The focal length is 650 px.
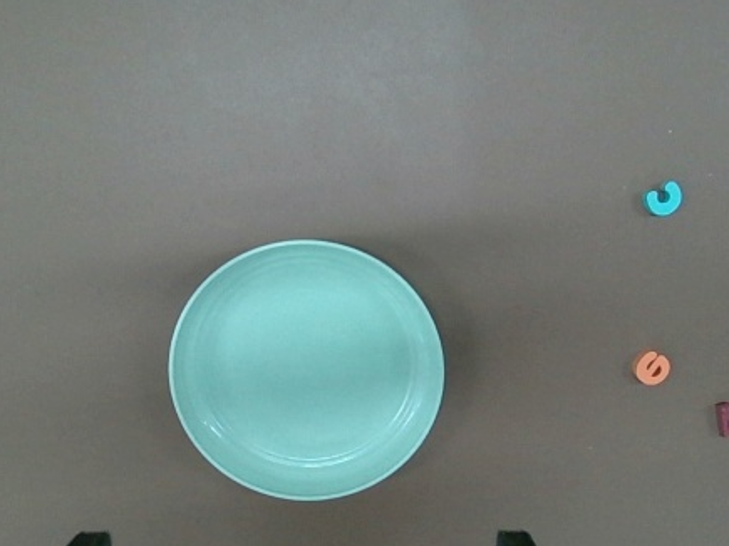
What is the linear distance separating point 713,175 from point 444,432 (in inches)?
10.71

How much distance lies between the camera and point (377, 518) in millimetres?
512

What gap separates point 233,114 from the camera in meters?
0.454

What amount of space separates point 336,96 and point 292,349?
0.604ft

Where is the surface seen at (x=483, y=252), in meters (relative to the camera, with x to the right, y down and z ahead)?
(0.086, -0.015, 0.478)

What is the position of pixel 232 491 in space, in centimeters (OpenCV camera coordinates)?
(-10.5, 17.3, 50.4)

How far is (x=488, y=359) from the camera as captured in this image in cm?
49.2

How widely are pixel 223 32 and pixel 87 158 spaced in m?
0.129

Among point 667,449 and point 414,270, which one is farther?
point 667,449

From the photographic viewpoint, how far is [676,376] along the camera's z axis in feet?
1.640

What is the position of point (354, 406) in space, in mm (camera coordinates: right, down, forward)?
(-8, 101, 490)

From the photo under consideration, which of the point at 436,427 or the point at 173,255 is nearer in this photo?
the point at 173,255

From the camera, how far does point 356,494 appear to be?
1.665ft

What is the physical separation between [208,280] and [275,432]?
0.432ft

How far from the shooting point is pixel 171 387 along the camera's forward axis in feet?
1.493

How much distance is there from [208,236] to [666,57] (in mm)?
344

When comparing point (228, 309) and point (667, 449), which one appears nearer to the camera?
point (228, 309)

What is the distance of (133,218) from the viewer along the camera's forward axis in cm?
46.3

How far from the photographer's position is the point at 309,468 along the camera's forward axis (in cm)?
49.0

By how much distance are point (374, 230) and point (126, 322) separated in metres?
0.196

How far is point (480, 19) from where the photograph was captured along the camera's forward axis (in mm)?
450
